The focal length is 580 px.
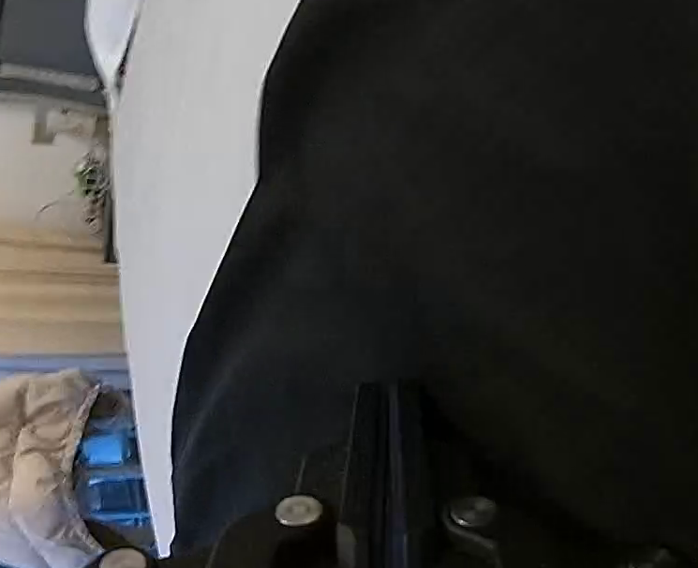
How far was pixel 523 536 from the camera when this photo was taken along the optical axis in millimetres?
75

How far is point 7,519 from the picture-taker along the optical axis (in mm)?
1075

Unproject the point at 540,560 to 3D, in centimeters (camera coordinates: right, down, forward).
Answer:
(2.6, 3.9, 7.0)

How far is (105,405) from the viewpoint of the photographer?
1.443m

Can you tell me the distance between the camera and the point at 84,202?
7.264 feet

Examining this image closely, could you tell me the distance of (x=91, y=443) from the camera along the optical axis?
4.593ft

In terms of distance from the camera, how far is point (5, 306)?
184.9cm

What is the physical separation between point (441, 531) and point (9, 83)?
2.347 meters

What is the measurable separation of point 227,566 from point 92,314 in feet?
6.960

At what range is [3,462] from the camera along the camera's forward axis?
1.151 metres

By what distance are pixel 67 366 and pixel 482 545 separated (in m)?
1.984

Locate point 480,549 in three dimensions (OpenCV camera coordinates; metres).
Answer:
(0.018, 0.039, 0.076)

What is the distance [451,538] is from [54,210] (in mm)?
2664

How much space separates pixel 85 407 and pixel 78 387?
6.0 centimetres

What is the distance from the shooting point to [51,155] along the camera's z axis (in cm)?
220.3

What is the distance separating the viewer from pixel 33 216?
91.31 inches

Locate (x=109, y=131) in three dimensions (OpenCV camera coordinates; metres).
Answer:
(-1.001, -0.610, 2.174)
